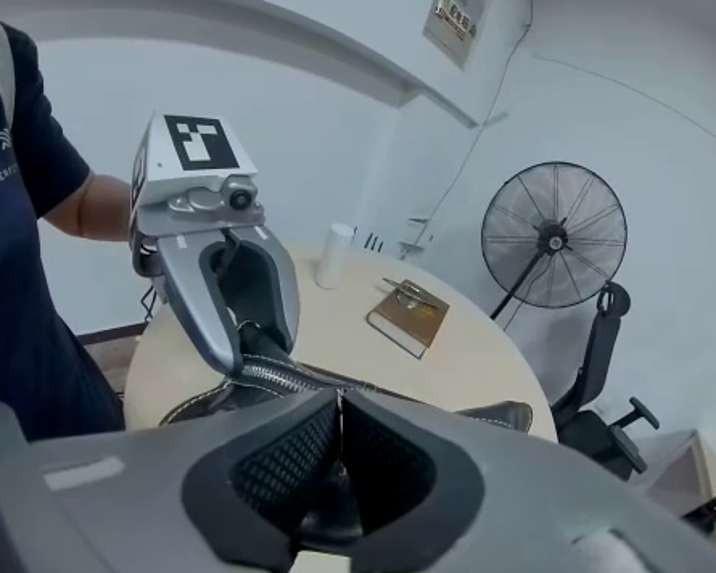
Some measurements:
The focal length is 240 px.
How far is point (538, 229) from where the picture was taken? I need it in m.
1.119 m.
Point (419, 240) — depth? I need it in m.
It's roughly 1.878 m from the lens.
Distance of point (538, 229) relative to point (412, 445)? I need it in m.
It's about 1.454 m.
How far back from the lens is point (251, 379)? I need it in m.
Its depth is about 0.119 m.
Is point (412, 445) nearer the camera than point (266, 380) is? Write 1 for yes and 0 for no.
1
What's the range from the camera to point (567, 245)? I need it in m.
Estimated at 1.040 m.
